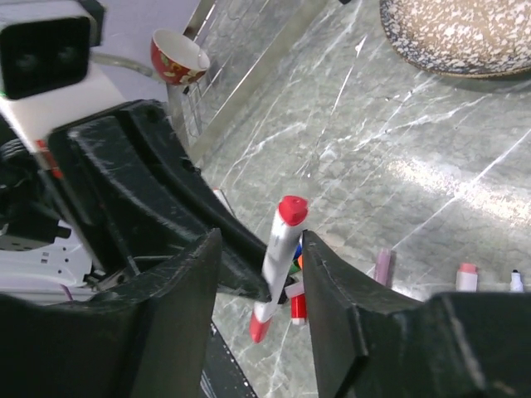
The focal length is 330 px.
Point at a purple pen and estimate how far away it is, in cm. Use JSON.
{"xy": [382, 267], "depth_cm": 28.8}
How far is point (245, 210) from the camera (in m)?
0.479
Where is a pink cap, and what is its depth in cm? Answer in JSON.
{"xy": [470, 269], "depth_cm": 23.6}
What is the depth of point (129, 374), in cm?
6.3
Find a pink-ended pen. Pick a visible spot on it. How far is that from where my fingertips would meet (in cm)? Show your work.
Where the fingertips would meet: at (259, 237), depth ≈ 14.9 cm
Pink-ended pen: at (292, 211), depth ≈ 12.8 cm
Forward = object depth − fingertip depth = 12.8 − 14.9 = -2.1 cm
Right of the fingertips ≈ 1.3 cm
Down from the fingertips ≈ -1.3 cm
Straight-line distance = √(forward² + right² + down²) = √((-2.1)² + 1.3² + (-1.3)²) = 2.8 cm
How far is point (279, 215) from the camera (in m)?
0.133
